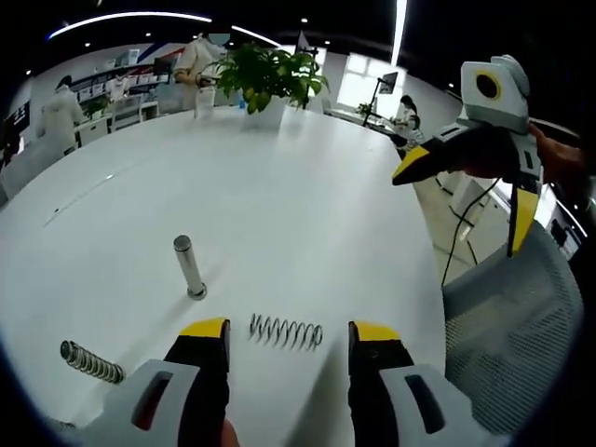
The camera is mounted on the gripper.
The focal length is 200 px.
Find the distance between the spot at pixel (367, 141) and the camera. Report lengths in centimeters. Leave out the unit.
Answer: 85.2
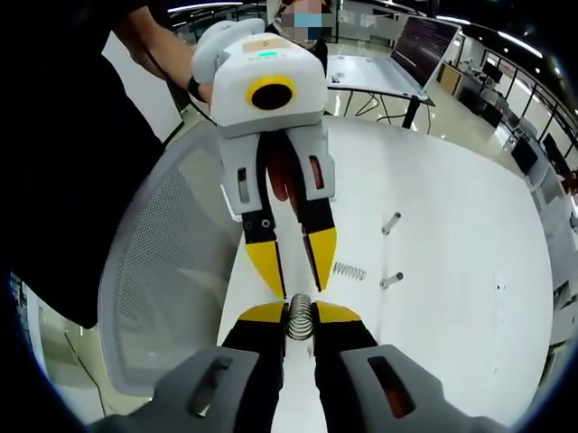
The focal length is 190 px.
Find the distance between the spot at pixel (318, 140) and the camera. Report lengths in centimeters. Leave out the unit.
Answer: 13.5
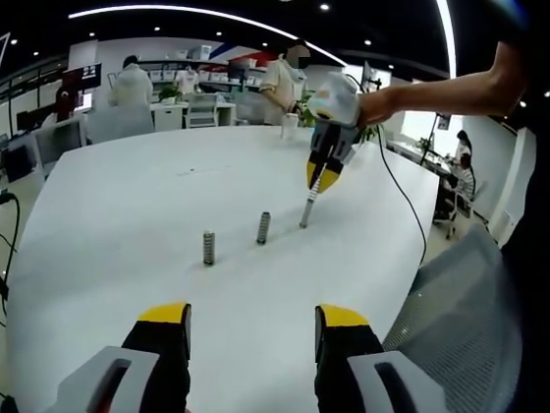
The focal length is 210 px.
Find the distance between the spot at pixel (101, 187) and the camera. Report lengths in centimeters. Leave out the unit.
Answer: 39.9
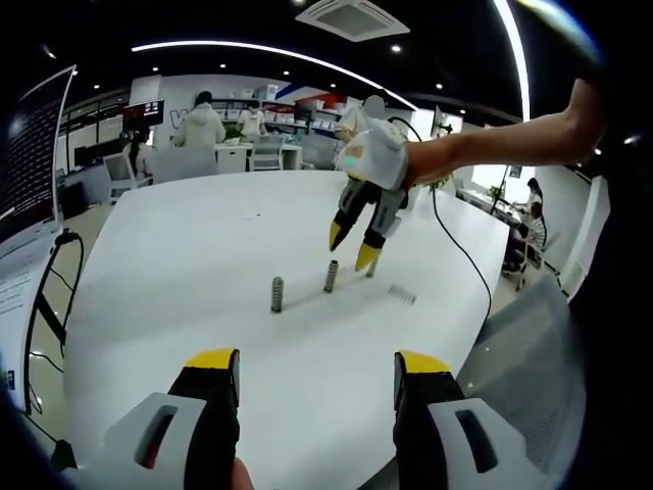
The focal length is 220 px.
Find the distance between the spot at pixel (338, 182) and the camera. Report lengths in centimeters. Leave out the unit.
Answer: 113.4
